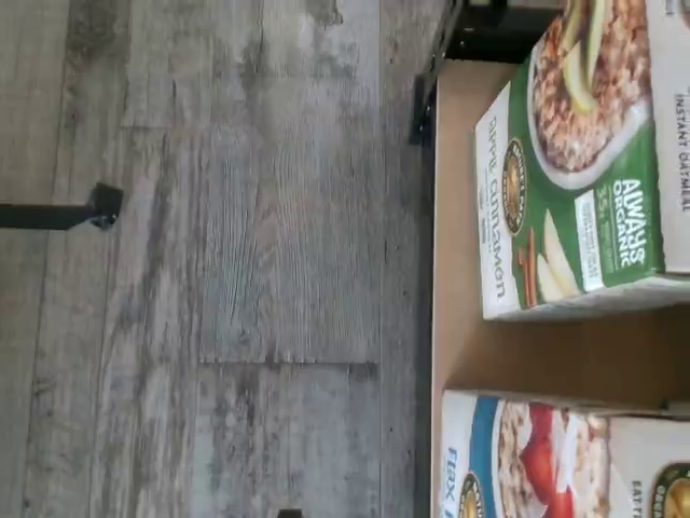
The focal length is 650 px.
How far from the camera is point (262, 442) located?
1.524ft

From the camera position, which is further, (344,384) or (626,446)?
(344,384)

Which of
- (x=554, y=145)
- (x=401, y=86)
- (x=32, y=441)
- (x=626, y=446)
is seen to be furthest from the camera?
(x=401, y=86)

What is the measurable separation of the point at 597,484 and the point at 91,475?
0.374 metres

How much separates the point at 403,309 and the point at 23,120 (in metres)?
0.325

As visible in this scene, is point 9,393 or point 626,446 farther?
point 9,393

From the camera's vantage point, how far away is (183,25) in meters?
0.517

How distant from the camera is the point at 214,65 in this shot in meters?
0.512

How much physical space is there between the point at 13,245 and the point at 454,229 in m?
0.324

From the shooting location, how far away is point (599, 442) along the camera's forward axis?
19.9 centimetres

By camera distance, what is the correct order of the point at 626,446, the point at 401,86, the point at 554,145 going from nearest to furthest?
the point at 626,446
the point at 554,145
the point at 401,86

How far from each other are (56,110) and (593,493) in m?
0.469

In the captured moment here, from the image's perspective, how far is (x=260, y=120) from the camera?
505 mm

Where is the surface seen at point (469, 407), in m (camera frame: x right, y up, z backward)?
(0.059, -0.069, -0.330)

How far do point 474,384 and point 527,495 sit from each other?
0.148 metres

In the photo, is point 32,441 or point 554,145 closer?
point 554,145

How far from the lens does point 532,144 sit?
30.7cm

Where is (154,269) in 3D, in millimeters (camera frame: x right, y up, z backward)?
(-148, 1, -483)

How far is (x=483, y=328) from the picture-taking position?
404mm

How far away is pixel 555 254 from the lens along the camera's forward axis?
0.281 metres

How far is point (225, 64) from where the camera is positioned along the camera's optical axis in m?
0.512

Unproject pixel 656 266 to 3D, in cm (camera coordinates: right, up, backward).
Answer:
(9.6, 0.2, -20.8)

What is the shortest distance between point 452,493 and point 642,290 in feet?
0.526
